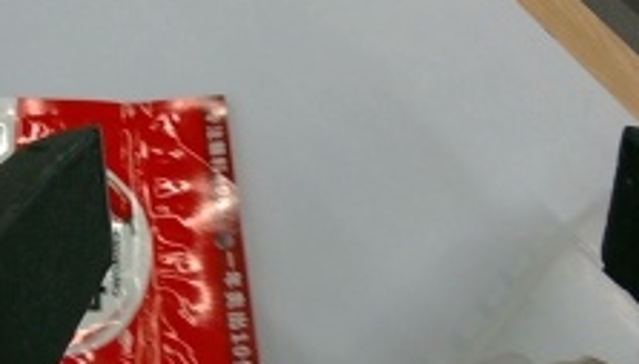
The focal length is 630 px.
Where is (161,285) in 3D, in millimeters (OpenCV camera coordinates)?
(-69, 45, 278)

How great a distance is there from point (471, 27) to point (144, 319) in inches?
11.26

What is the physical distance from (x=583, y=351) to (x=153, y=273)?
229mm

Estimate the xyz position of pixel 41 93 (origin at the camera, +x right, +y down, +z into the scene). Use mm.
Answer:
(-136, -44, 298)

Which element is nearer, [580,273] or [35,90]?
[35,90]

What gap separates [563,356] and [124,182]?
24.2 cm

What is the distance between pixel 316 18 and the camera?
0.377 metres

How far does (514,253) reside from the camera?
0.355m

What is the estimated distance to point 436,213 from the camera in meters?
0.349

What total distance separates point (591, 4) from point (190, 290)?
1476mm

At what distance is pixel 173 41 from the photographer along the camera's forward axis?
0.336 metres

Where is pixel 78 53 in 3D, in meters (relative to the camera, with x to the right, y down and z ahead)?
(-0.125, -0.067, 0.314)

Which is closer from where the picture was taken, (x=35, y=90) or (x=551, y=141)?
(x=35, y=90)

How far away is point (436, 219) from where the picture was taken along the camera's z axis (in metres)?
0.347

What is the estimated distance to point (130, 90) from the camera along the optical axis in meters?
0.315

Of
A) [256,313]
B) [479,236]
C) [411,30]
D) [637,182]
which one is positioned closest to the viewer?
[637,182]

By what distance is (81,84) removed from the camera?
1.008 feet

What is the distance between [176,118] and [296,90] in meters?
0.073

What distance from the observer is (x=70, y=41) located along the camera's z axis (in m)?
0.314

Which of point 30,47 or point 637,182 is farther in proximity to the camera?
point 30,47

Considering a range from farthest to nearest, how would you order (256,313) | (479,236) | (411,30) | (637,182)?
(411,30) > (479,236) > (256,313) > (637,182)

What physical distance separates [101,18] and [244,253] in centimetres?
14.9

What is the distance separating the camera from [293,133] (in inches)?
13.31
